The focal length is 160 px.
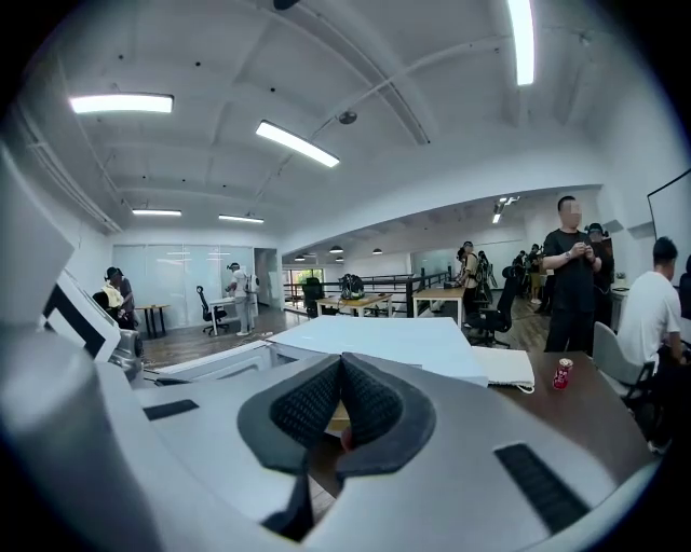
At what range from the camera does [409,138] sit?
2346 millimetres

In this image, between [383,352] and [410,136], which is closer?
[383,352]

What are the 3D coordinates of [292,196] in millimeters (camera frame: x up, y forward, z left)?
(2264, 4441, 1558)

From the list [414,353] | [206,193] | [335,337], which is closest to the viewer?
[414,353]

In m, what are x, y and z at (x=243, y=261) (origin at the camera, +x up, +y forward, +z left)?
(0.364, 4.658, 3.199)

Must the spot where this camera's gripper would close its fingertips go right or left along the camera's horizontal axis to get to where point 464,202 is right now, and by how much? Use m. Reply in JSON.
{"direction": "right", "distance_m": 1.822}

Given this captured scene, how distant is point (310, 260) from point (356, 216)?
252.8 centimetres

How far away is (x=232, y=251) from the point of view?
442.5 cm

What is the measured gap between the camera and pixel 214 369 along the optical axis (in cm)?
23.4

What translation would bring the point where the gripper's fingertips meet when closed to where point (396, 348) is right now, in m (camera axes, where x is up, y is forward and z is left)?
(-0.095, 0.185, -0.108)

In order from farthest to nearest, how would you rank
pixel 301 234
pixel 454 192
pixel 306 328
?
pixel 301 234 > pixel 454 192 > pixel 306 328

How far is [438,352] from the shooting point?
0.252m

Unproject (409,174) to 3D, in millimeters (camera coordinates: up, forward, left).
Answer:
(1789, 2558, -1174)

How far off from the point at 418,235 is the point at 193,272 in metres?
6.720

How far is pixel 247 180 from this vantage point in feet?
10.951

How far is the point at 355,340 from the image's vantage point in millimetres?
358

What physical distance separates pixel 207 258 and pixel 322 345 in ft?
17.556

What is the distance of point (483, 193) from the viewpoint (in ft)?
5.935

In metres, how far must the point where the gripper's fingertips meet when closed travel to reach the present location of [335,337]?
0.290

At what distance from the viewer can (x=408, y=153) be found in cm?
251.0

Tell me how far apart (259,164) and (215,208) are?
2.360 metres

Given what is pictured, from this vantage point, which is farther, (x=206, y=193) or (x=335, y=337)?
(x=206, y=193)

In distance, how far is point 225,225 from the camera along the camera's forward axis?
422.2cm

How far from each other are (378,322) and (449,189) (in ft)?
8.919

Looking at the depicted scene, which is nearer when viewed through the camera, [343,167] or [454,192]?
[454,192]

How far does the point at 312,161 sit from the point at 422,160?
2181 millimetres

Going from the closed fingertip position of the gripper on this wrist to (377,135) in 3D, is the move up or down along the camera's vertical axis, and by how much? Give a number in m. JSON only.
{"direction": "up", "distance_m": 2.475}
